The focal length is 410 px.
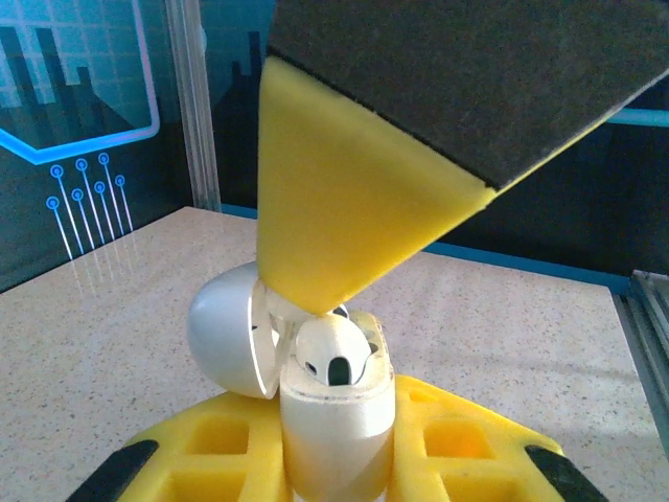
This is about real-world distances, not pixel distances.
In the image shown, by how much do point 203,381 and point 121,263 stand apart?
0.29 metres

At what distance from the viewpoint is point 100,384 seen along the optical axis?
0.37 meters

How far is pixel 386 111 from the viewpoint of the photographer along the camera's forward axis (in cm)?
5.1

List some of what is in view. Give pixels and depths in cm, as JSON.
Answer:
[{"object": "case", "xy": [337, 429], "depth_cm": 6.2}, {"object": "lid", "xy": [225, 329], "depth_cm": 6.5}]

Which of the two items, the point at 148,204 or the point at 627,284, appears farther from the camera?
the point at 148,204

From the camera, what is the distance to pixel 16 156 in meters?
0.50

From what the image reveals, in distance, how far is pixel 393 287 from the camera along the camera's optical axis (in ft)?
1.73

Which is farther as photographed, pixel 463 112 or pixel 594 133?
pixel 594 133

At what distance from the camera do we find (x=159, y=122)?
0.69 m

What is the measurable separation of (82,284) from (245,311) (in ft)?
1.82

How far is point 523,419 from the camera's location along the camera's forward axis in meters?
0.34

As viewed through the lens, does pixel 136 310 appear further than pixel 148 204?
No

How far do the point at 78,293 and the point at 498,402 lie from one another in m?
0.49

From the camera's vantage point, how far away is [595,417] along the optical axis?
13.50 inches

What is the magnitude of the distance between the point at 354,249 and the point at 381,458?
0.03m

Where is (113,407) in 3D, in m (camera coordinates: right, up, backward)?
(-0.190, -0.135, -0.347)

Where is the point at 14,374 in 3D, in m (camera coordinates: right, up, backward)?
(-0.302, -0.117, -0.379)

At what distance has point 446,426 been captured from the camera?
0.222 ft
